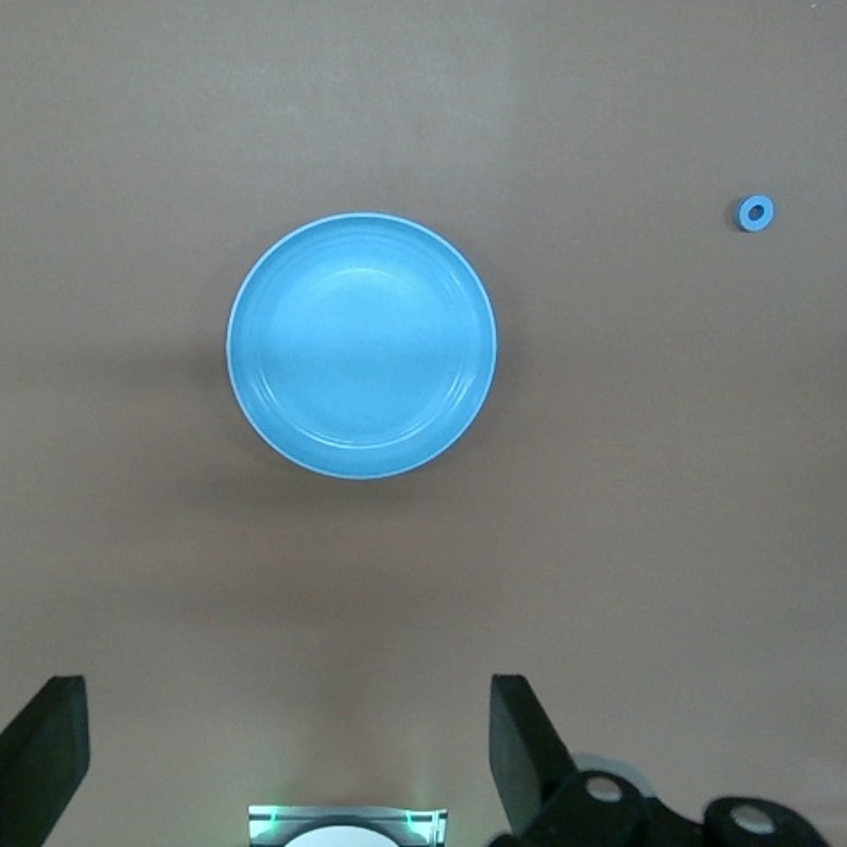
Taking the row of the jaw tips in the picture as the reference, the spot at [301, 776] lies below it.
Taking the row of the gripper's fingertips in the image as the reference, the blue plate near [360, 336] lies above it.
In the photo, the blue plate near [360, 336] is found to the right of the gripper.
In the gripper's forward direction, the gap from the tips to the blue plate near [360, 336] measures 0.361 metres.
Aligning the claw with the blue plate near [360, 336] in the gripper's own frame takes 0.030 metres right and 0.102 metres up.
